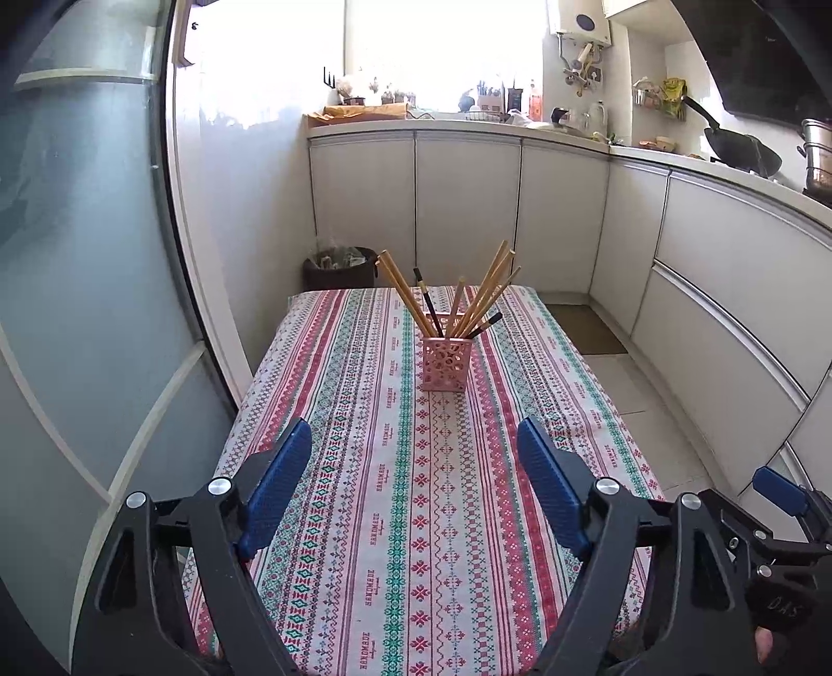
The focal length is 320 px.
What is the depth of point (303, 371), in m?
0.526
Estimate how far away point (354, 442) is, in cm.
40.6
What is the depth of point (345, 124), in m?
0.945
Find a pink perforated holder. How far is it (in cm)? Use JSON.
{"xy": [446, 358], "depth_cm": 45.8}
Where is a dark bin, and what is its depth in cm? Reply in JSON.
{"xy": [362, 275], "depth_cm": 104.3}
